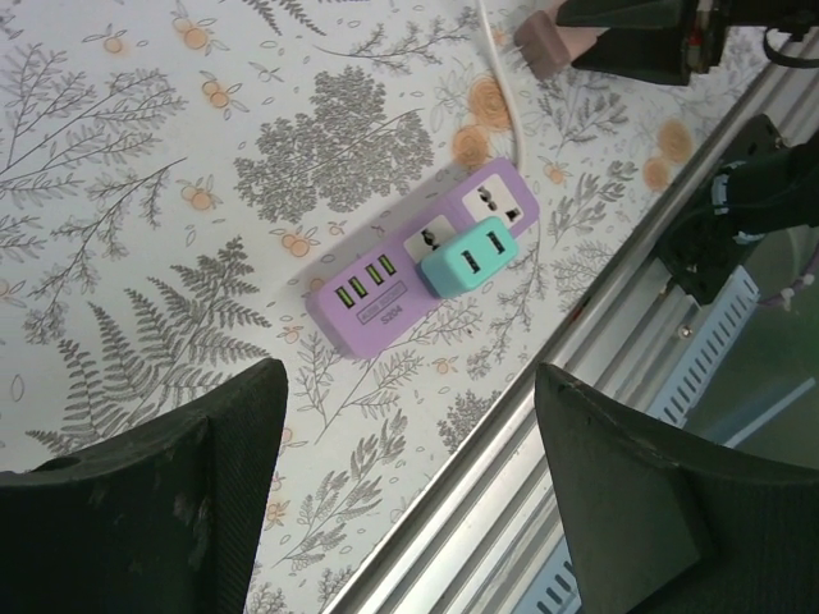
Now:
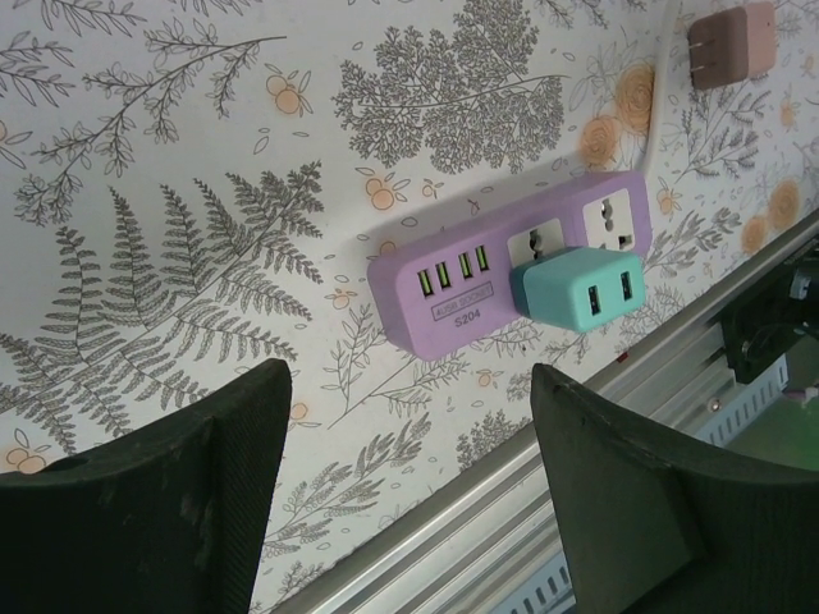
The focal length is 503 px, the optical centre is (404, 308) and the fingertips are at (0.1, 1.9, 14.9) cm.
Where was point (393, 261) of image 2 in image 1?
[317, 290]
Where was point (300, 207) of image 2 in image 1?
[235, 274]
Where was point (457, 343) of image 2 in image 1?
[391, 337]
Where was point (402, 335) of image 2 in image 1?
[347, 347]
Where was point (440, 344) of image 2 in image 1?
[375, 342]
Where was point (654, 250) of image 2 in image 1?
[561, 215]
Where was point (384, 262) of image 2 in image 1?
[311, 293]
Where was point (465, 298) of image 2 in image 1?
[383, 299]
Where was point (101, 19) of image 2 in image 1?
[54, 191]
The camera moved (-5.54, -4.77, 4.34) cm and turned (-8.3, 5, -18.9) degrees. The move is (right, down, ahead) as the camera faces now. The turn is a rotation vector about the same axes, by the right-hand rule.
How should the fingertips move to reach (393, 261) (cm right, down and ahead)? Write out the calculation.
Same point in image 1: (317, 290)
Lens distortion: small
Corrected for the turn = (317, 290) rotated by (8.3, -5, 18.9) degrees = (293, 181)
Disparity in x = 293 − 393 = -100 px
Pixels from centre = 293 − 404 = -111 px
Depth = (focal length × move right − pixels from centre × move ahead) / disparity = (503 × (-5.54) − (-111) × 4.34) / (-100) = (-2786.62 − (-481.74)) / (-100) = -2304.88 / (-100) = 23.0 cm
Right of the camera = (x − centre x) × depth / focal length = (393 − 404) × 23.0 / 503 = -0.5 cm
Down from the camera = (y − centre y) × depth / focal length = (261 − 308) × 23.0 / 503 = -2.1 cm
From the fingertips = (right, down, depth) − fingertips = (-0.5, -2.1, 23.0) − (0.1, 1.9, 14.9) = (-0.6, -4.0, 8.1) cm
Would the fingertips close on that exact spot? no
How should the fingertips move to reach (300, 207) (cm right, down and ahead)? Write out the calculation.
Same point in image 1: (235, 274)
Lens distortion: small
Corrected for the turn = (235, 274) rotated by (8.3, -5, 18.9) degrees = (214, 134)
Disparity in x = 214 − 300 = -86 px
Pixels from centre = 214 − 404 = -190 px
Depth = (focal length × move right − pixels from centre × move ahead) / disparity = (503 × (-5.54) − (-190) × 4.34) / (-86) = (-2786.62 − (-824.6)) / (-86) = -1962.02 / (-86) = 22.8 cm
Right of the camera = (x − centre x) × depth / focal length = (300 − 404) × 22.8 / 503 = -4.7 cm
Down from the camera = (y − centre y) × depth / focal length = (207 − 308) × 22.8 / 503 = -4.6 cm
From the fingertips = (right, down, depth) − fingertips = (-4.7, -4.6, 22.8) − (0.1, 1.9, 14.9) = (-4.8, -6.5, 7.9) cm
Would the fingertips close on that exact spot? no
